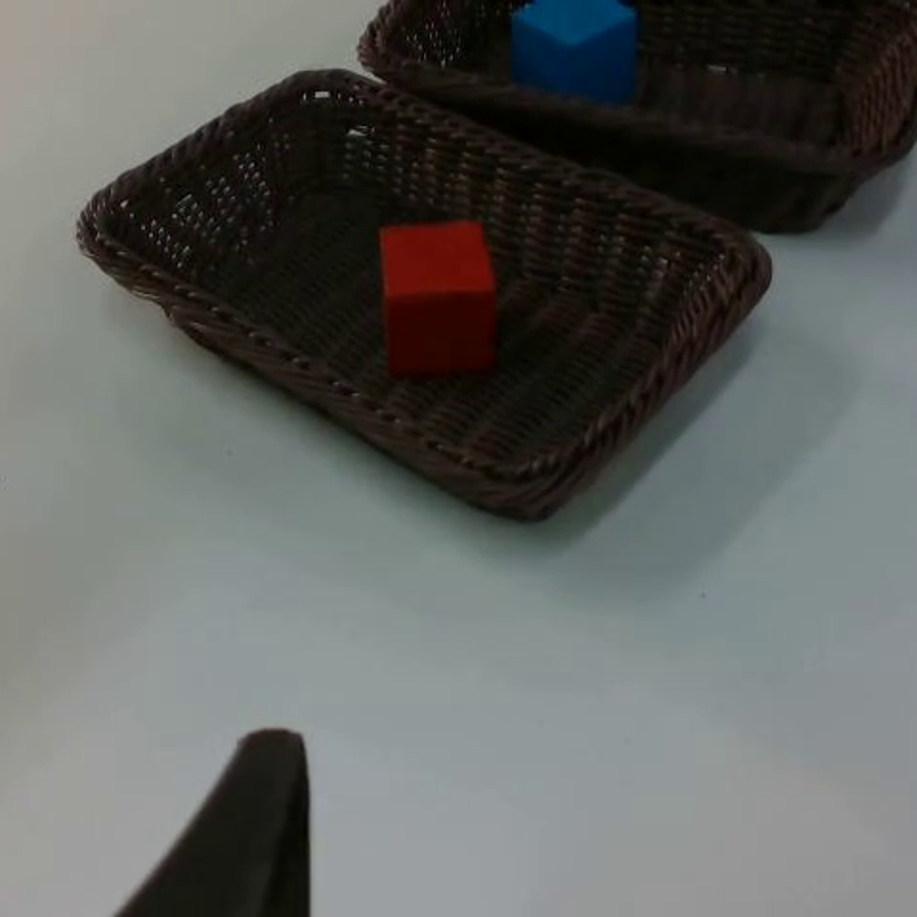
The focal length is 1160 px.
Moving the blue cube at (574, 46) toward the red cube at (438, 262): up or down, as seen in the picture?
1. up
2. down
2. down
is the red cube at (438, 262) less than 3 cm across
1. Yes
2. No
2. No
